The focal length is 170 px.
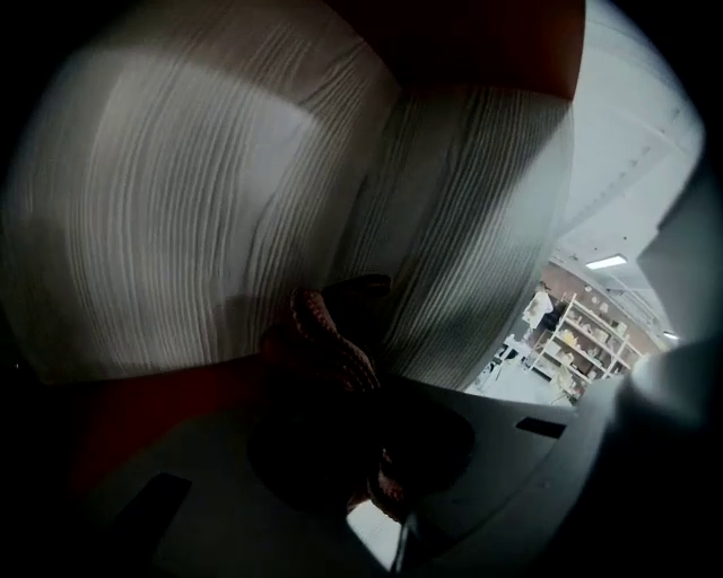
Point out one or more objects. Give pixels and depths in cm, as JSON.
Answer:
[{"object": "bunched dark red cloth", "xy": [330, 343], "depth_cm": 9.0}]

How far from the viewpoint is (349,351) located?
0.09 m
